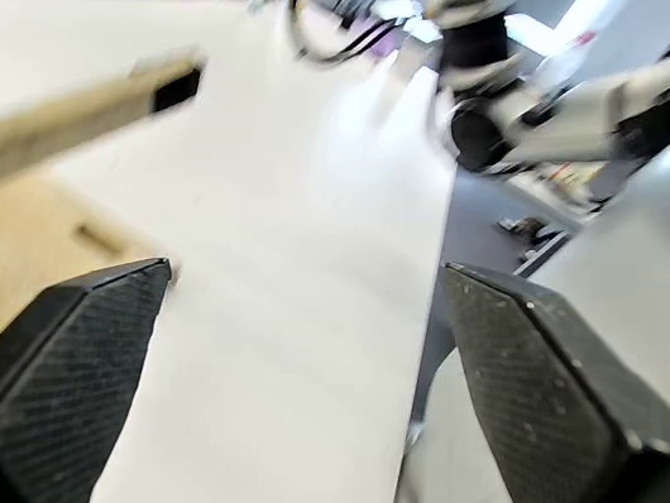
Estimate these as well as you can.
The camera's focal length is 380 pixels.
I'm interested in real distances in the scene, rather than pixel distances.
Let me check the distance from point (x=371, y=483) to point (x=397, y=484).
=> ~22mm
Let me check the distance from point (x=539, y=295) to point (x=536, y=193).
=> ~849mm
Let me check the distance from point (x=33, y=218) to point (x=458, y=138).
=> ~347mm
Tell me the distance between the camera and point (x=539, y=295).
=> ~70mm
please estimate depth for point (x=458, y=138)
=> ~368mm
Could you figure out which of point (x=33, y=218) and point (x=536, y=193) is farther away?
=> point (x=536, y=193)
